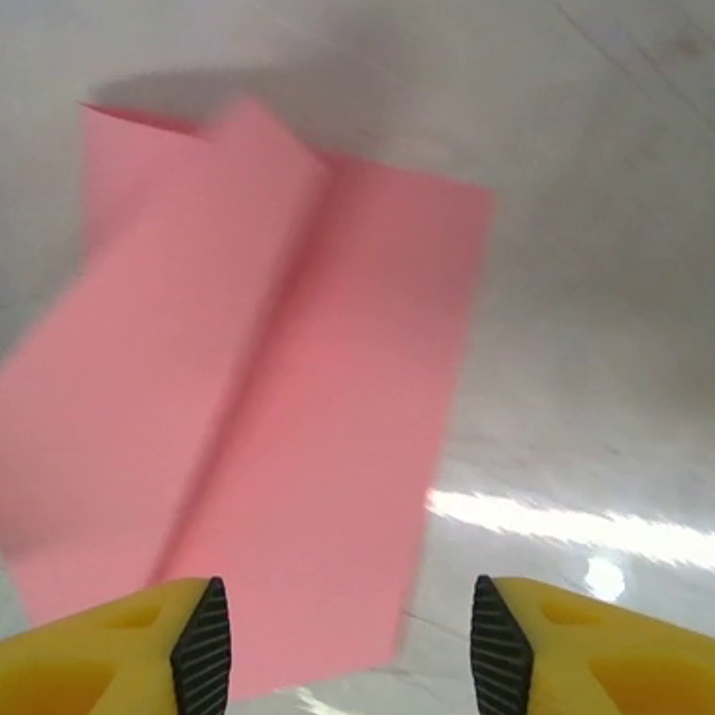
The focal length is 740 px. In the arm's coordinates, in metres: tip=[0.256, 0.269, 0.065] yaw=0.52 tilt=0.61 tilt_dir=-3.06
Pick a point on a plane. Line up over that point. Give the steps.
Plane: pixel (251, 390)
Going straight down, the gripper lands at: (498, 473)
Offset right in the picture ≈ -0.057 m
Offset up in the picture ≈ 0.007 m
Picture right, in the arm's axes = (cos(yaw), sin(yaw)) = (cos(0.52), sin(0.52)) = (0.868, 0.497)
Picture up, in the arm's axes = (-sin(yaw), cos(yaw)) = (-0.497, 0.868)
Move = offset right × picture right + offset up × picture up = -0.057 × (0.868, 0.497) + 0.007 × (-0.497, 0.868) = (-0.053, -0.022) m
Goal = tip + move = (0.256, 0.269) + (-0.053, -0.022) = (0.203, 0.247) m
Length of the move = √((-0.053)² + (-0.022)²) = 0.057 m
Lined up already (within 0.02 m)? 0.057 ≥ 0.02, so no
